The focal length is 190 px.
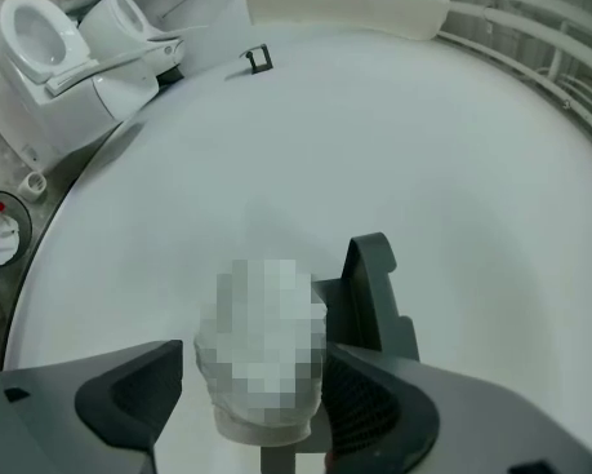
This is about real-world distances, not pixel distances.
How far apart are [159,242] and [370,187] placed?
0.351 meters

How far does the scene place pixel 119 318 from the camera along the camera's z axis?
0.711ft

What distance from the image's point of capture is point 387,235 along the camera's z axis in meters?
0.235

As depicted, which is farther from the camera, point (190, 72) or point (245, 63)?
point (190, 72)

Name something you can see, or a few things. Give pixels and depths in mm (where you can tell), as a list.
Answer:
- holder (369, 291): 121 mm
- white toilet paper roll (263, 426)

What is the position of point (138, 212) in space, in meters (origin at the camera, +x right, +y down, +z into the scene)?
(-0.338, -0.059, 0.337)

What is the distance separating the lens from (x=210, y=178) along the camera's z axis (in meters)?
0.349

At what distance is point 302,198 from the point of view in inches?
11.30

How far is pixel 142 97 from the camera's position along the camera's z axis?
0.472 m

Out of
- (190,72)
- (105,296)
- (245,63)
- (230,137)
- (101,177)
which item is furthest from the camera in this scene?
(190,72)

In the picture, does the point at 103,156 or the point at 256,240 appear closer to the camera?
the point at 256,240

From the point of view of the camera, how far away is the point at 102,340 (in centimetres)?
19.7

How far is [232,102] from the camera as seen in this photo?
0.552 m

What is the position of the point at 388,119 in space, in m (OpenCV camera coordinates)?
(0.197, -0.235, 0.366)

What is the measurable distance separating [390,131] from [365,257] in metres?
0.326

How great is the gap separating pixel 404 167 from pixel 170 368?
35.5cm

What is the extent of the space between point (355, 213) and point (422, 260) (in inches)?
3.83

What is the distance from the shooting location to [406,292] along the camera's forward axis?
0.649ft
